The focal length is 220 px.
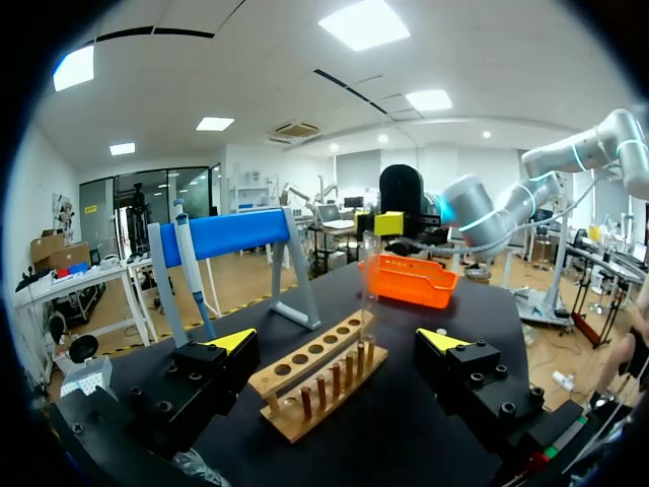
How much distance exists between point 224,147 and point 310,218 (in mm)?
2921

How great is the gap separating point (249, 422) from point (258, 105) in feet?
11.612

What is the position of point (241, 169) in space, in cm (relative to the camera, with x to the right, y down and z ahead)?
(-216.5, -195.0, 439.7)

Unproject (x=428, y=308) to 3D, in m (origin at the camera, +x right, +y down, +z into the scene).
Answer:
(0.254, 0.150, 0.537)

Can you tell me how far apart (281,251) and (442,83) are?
2905mm

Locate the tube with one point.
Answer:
(369, 273)

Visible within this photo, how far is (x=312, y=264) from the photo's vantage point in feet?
10.248

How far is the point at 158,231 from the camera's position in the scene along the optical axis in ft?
0.799

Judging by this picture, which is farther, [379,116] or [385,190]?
[379,116]

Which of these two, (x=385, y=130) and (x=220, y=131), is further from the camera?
(x=385, y=130)

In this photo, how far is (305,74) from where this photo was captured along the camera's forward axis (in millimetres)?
1855

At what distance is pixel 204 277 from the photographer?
2990 mm

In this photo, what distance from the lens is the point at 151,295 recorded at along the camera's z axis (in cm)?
218.1

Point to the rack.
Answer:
(313,370)

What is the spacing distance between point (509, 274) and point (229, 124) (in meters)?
5.331

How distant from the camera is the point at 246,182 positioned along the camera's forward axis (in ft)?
14.852

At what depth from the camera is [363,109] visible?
293.8cm

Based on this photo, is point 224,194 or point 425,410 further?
point 224,194

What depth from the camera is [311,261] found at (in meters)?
3.204
